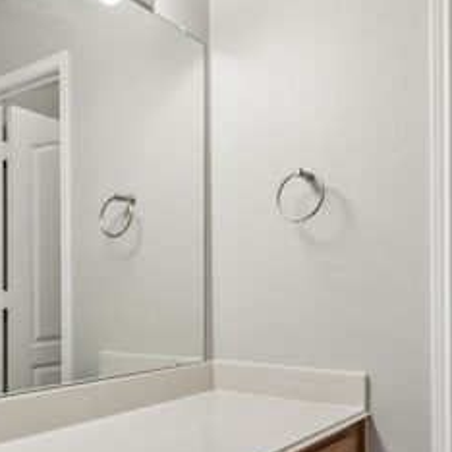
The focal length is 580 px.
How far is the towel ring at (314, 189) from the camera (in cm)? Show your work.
Opposite edges: (300, 168), (300, 224)
Physical span ~ 16.4 cm
Span in pixels = 224 - 168 = 56 px
Depth = focal length * physical span / span in pixels = 580 * 16.4 / 56 = 169.9 cm
